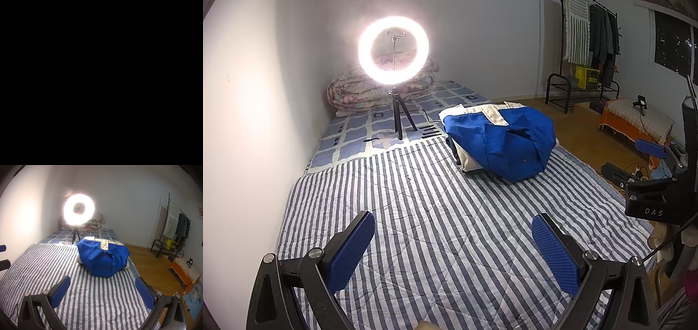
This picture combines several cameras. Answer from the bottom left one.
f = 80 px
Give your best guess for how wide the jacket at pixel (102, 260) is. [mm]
Just about 290 millimetres.
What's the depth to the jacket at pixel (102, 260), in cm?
Roughly 41.5 centimetres from the viewpoint.
